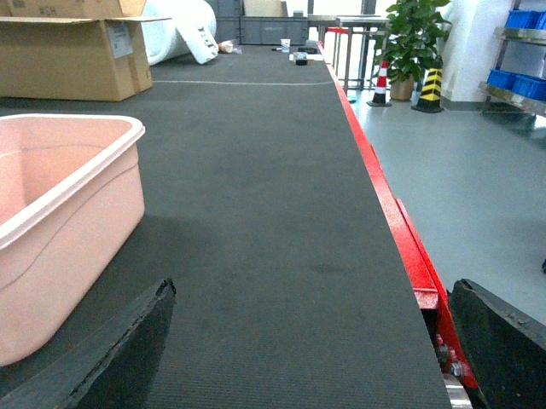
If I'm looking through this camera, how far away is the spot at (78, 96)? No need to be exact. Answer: 1.15 metres
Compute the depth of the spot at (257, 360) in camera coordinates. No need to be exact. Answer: 0.32 metres
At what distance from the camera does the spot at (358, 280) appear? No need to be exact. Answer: 0.40 metres
